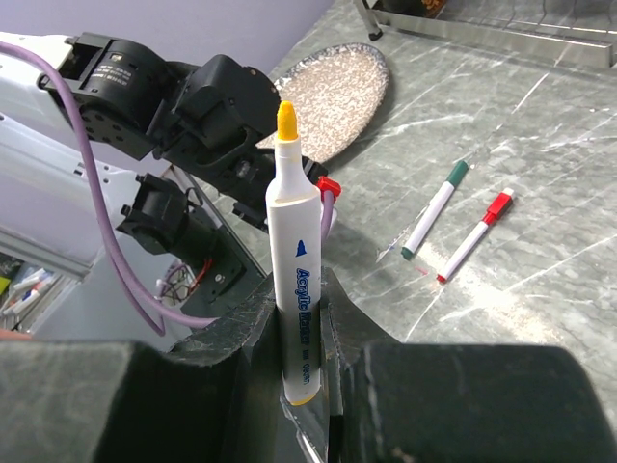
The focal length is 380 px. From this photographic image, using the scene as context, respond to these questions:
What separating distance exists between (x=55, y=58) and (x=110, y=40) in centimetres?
4.3

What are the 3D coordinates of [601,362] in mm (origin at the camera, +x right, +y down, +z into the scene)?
(211, 98, 276)

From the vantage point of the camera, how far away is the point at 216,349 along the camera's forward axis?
7.2cm

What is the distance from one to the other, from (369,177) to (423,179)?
74mm

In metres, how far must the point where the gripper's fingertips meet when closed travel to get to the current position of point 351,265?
0.292

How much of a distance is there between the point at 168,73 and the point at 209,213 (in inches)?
13.59

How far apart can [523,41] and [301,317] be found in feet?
1.576

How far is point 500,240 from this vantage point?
358 millimetres

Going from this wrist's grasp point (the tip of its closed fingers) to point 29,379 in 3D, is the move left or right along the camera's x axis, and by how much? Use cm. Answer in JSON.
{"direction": "left", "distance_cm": 2.0}

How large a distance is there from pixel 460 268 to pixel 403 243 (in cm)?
6.9

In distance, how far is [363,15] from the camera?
60.3cm

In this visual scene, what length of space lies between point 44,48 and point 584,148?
0.479 metres

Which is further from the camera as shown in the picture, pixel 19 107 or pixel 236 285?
pixel 236 285

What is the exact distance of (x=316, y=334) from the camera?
0.113 m

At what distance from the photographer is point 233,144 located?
0.314m

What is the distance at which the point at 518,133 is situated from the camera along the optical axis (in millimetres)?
402

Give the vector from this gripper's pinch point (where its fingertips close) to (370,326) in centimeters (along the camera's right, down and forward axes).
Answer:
(1.8, 0.4, -6.1)

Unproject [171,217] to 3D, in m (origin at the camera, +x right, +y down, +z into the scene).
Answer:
(-0.188, -0.016, 0.492)

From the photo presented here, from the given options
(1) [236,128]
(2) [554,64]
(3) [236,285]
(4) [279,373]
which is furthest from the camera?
(3) [236,285]

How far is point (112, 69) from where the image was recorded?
0.284 meters

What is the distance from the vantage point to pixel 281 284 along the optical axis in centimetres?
10.4

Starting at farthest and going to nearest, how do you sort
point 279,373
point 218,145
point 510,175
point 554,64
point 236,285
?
point 236,285, point 554,64, point 510,175, point 218,145, point 279,373

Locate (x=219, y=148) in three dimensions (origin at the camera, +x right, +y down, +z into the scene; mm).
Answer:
(-82, -69, 320)

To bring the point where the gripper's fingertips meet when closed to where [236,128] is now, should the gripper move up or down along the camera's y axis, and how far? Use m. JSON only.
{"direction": "up", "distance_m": 0.097}

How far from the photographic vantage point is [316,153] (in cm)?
55.2

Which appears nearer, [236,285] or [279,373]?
[279,373]

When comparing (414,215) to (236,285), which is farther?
(236,285)
